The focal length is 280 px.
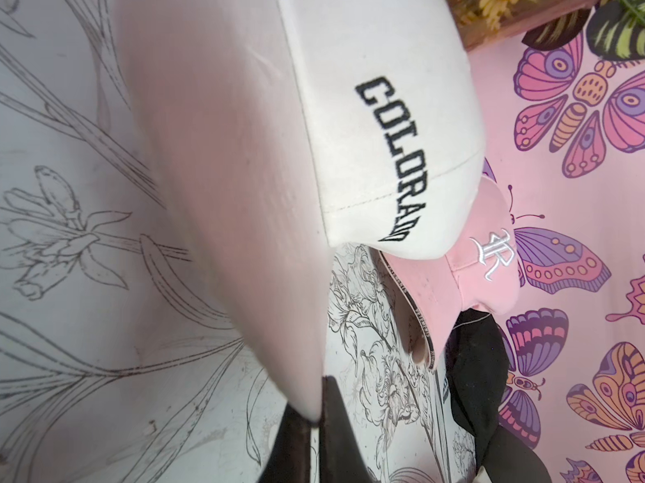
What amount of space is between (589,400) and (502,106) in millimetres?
542

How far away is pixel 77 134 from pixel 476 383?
461 mm

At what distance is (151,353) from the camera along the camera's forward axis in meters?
0.111

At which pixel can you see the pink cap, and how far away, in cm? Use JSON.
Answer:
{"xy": [485, 288], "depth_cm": 28.9}

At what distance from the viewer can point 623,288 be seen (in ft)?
1.428

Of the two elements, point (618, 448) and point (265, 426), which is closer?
point (265, 426)

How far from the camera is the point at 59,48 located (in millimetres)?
97

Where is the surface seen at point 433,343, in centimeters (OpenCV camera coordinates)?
(9.3, 8.1, 23.8)

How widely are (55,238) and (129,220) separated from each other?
0.077 feet

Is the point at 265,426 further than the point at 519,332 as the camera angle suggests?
No

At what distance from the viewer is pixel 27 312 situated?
3.34 inches

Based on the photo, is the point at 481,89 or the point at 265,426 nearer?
the point at 265,426

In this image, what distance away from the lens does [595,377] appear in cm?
51.6

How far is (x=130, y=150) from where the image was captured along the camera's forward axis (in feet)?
0.370

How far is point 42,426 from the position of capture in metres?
0.085

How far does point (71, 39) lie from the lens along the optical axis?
0.100 meters

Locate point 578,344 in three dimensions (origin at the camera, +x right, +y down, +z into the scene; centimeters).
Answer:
(45.2, 17.0, 50.4)

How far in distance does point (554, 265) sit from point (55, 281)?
1.976 ft
